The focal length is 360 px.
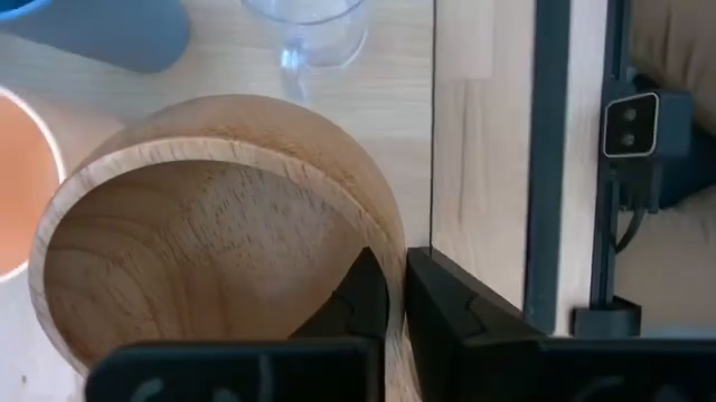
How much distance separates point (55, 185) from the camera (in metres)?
0.231

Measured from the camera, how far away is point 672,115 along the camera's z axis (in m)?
0.240

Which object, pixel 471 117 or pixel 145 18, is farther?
pixel 471 117

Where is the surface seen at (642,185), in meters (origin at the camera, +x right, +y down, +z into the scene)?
(0.207, -0.014, 0.263)

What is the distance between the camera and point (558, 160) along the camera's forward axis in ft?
0.961

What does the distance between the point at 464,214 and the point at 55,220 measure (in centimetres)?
25.8

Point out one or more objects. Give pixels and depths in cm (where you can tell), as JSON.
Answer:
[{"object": "clear glass", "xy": [304, 21]}, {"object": "tan mug", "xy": [25, 184], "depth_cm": 23.0}]

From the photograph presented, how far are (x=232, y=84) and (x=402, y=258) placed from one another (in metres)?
0.191

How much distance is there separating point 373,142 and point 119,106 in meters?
0.165

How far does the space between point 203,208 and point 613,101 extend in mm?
300

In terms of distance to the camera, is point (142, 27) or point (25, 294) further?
point (25, 294)

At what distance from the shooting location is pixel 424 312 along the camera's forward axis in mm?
77

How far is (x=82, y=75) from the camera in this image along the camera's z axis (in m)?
0.227

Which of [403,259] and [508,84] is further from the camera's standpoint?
[508,84]

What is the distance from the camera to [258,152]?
7.9 centimetres

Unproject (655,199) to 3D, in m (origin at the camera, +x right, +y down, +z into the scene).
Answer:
(0.212, -0.004, 0.259)

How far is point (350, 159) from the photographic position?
0.335ft

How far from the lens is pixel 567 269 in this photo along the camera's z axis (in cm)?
29.9
